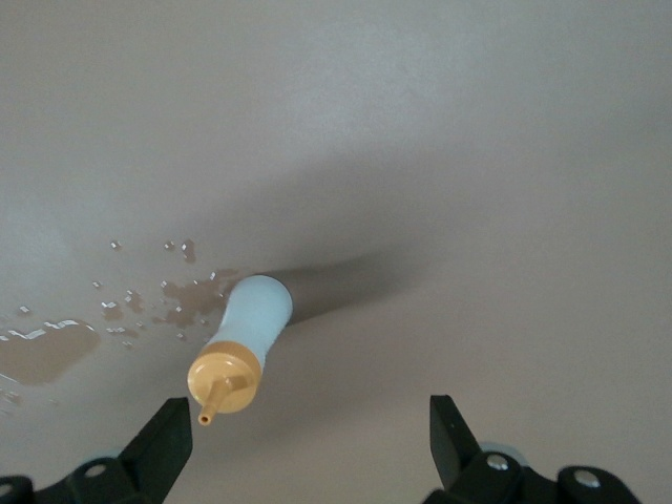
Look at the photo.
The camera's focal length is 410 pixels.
What distance lies between the sauce near (239,344) and the tips of the gripper? (Unit: millimetres) 174 millimeters
